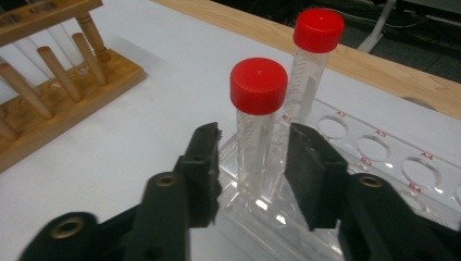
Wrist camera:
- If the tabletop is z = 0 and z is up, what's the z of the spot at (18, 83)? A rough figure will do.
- Its height is 6 cm.
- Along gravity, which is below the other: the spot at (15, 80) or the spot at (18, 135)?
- The spot at (18, 135) is lower.
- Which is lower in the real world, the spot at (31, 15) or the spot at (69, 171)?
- The spot at (69, 171) is lower.
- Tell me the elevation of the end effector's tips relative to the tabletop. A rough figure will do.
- The tips are 9 cm up.
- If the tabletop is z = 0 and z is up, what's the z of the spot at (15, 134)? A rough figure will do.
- It's 2 cm up.
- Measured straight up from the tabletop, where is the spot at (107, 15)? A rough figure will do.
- It's 0 cm up.
